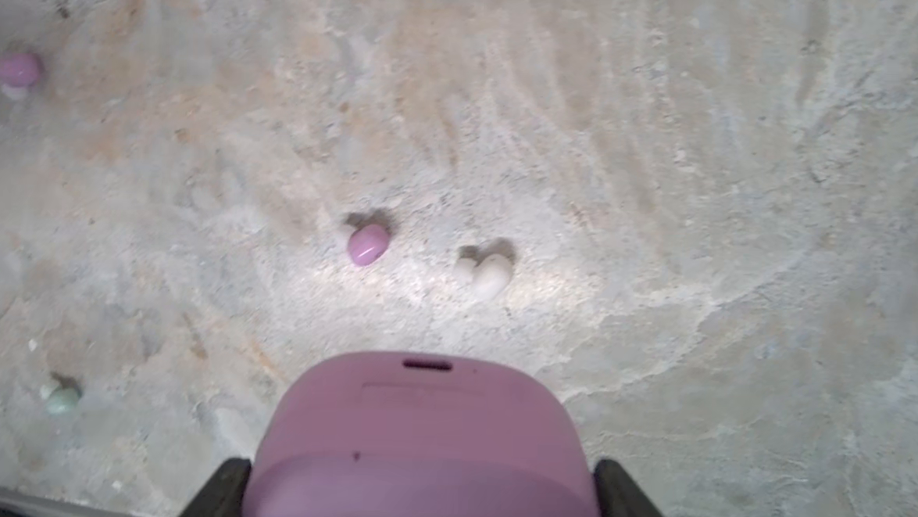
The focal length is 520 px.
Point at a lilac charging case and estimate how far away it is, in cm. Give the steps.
Position in the image: (418, 497)
Edges: (251, 472), (597, 505)
Size in pixels = sqrt((597 - 251)**2 + (505 - 472)**2) = 348 px
Physical size ~ 5.4 cm
Distance = focal length * physical size / size in pixels = 520 * 5.4 / 348 = 8.1 cm
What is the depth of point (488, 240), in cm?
24.4
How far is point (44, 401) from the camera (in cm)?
35.0
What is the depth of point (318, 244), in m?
0.27
